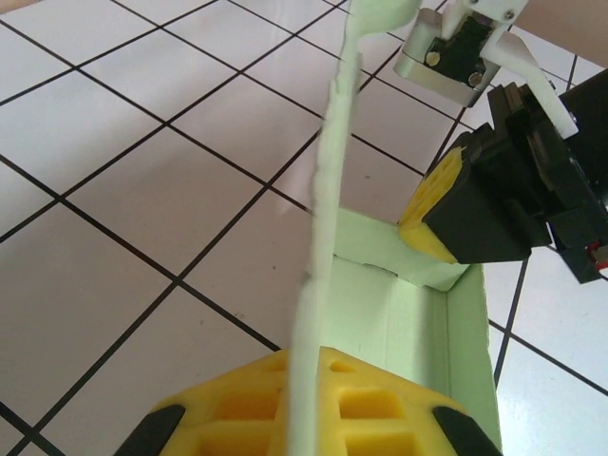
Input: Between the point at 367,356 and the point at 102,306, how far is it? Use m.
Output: 0.158
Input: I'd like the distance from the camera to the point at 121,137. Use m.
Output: 0.287
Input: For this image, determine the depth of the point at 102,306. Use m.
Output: 0.215
